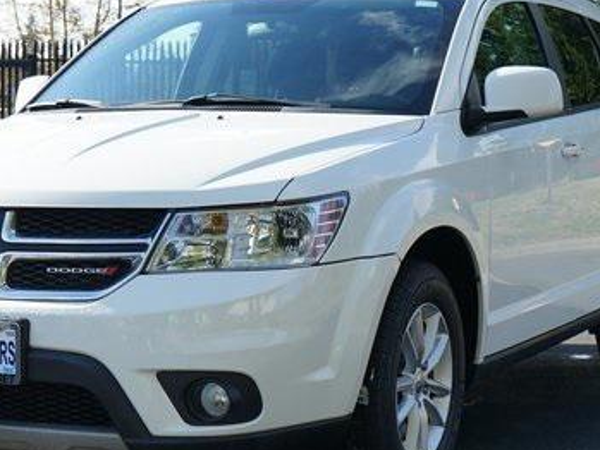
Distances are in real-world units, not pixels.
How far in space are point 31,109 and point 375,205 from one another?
2.01 meters

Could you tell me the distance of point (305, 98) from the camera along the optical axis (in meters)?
6.03

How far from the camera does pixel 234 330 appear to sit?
187 inches

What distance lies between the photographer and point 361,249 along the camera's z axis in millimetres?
5071

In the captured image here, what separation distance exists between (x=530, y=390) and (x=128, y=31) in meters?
2.70

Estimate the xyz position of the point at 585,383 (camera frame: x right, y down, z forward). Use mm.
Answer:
(1450, 809, 8175)

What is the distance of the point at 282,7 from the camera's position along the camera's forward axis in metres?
6.61

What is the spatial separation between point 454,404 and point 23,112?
2182 millimetres

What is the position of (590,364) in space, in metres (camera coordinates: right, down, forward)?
(1.58, 0.77, 8.78)

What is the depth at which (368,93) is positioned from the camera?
6.03m

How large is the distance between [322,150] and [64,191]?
89 centimetres

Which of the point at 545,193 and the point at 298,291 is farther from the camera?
the point at 545,193

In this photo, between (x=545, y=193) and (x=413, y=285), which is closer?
(x=413, y=285)

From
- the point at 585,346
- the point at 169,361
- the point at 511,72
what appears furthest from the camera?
the point at 585,346

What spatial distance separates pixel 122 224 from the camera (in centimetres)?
483

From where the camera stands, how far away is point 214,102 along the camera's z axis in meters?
6.10

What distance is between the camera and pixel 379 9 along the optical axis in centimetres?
647

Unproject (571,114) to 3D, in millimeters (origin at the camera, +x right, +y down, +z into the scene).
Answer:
(1202, -491, 7139)

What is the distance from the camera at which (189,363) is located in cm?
473

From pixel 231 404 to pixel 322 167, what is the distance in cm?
80

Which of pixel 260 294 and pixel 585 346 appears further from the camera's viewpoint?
pixel 585 346

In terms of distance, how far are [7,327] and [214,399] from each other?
0.66 meters

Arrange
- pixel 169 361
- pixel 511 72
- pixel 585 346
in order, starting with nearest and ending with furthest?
pixel 169 361, pixel 511 72, pixel 585 346
